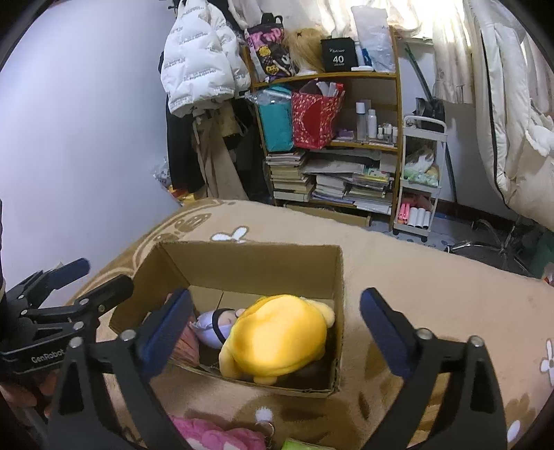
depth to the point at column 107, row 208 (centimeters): 94
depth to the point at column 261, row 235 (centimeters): 44
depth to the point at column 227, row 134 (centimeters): 105
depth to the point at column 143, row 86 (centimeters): 88
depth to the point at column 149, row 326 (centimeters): 7
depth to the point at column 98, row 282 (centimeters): 40
